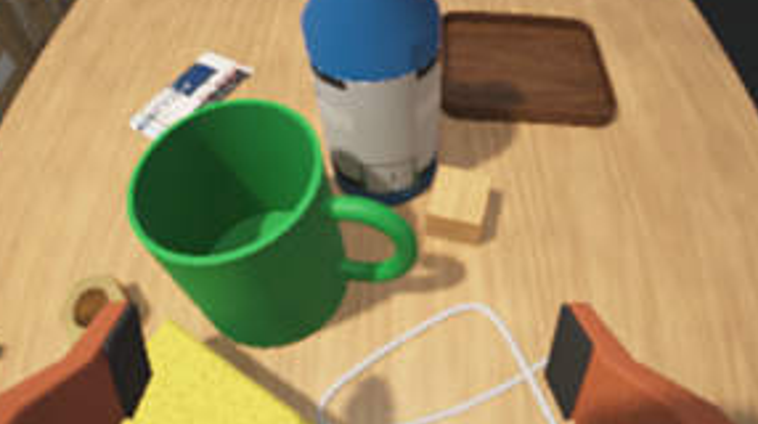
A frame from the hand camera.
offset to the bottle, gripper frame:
Right by 1.1 cm, then up by 6.0 cm, then forward by 10.4 cm
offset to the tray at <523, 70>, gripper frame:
Right by 11.9 cm, then up by 4.3 cm, then forward by 24.5 cm
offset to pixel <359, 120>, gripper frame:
Right by 0.5 cm, then up by 2.9 cm, then forward by 12.7 cm
